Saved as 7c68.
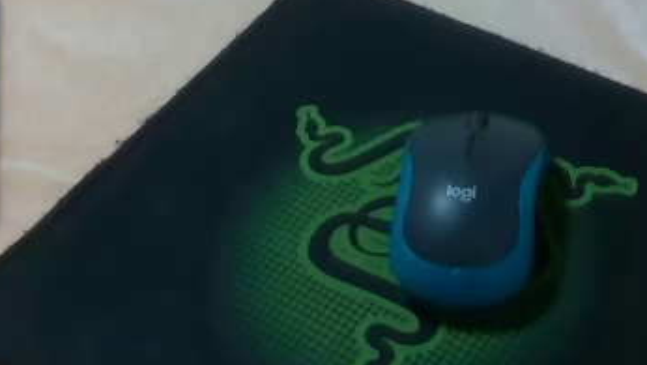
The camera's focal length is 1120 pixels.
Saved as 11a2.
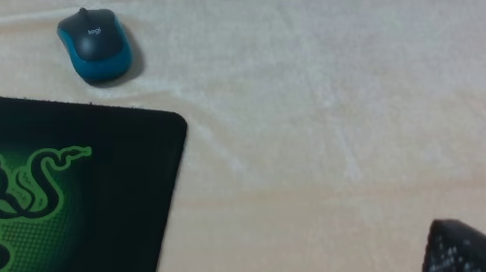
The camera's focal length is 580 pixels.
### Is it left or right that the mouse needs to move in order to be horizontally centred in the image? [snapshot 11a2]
right

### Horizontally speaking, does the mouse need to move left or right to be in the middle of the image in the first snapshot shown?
left

